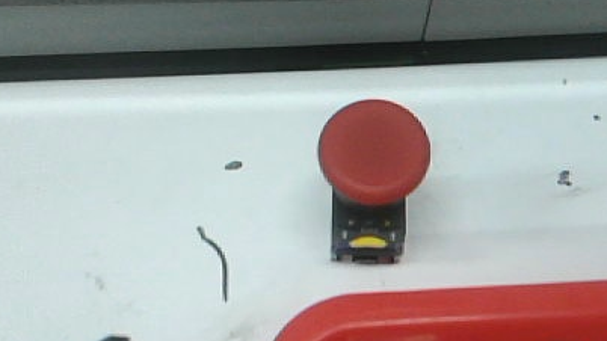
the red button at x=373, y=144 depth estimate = 25.1 cm
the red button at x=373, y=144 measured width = 3.7 cm
